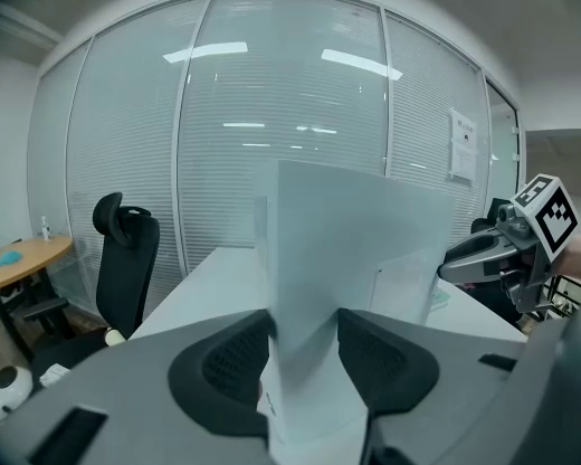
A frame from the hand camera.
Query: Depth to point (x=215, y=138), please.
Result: 73.7 cm
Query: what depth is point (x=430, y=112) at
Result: 72.2 cm
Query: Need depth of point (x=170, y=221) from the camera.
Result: 82.1 cm
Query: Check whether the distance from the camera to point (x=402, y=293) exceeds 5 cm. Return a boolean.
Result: True
